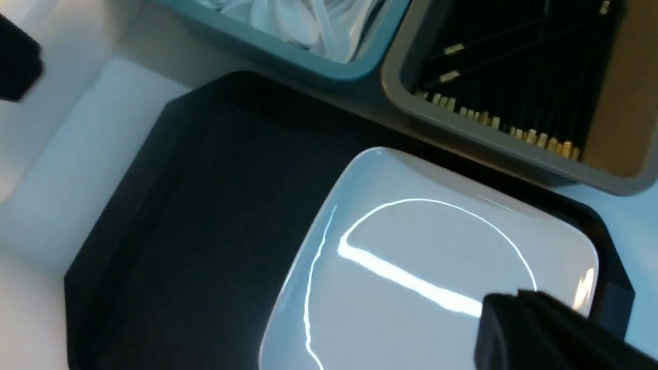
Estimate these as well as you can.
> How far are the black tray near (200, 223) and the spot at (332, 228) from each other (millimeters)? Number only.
115
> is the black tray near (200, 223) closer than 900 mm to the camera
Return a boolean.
true
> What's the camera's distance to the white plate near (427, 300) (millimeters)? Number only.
421
